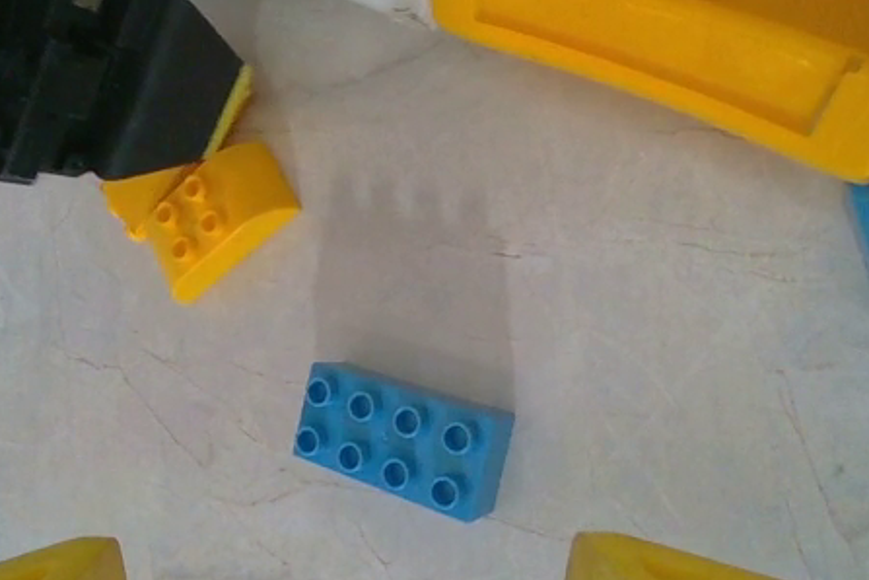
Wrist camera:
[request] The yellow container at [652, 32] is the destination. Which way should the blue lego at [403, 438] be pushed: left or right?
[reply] right
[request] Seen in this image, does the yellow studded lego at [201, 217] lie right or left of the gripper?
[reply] left
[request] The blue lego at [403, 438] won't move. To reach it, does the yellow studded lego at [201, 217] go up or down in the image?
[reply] down
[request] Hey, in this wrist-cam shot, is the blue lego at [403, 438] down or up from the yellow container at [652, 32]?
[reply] down
